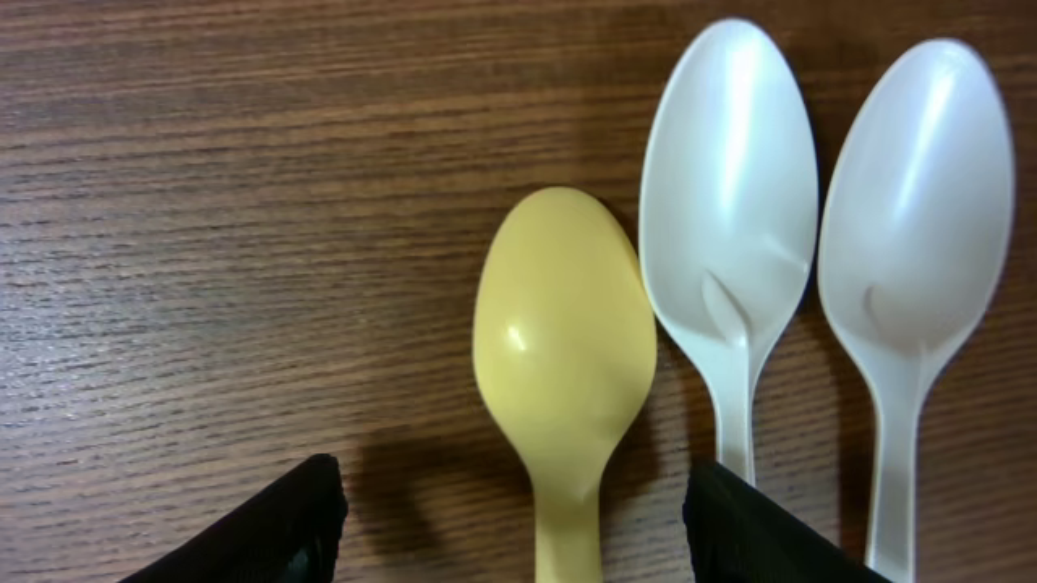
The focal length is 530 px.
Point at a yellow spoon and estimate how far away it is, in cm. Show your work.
Position in the image: (563, 334)
Edge pixels: (480, 385), (648, 385)
Apparent span = 648 - 480 = 168 px
True span ≈ 3.1 cm
Distance from the camera = focal length · true span / apparent span = 530 · 3.1 / 168 = 9.8 cm
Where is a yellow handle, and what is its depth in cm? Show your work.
Position in the image: (567, 517)
Edge pixels: (537, 536), (598, 536)
Apparent span = 598 - 537 = 61 px
True span ≈ 1.2 cm
Distance from the camera = focal length · true span / apparent span = 530 · 1.2 / 61 = 10.4 cm
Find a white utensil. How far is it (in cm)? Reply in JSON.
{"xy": [729, 180], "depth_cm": 9.5}
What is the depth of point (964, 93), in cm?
9.3
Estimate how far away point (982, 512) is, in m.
0.11
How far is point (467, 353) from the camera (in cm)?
10.4
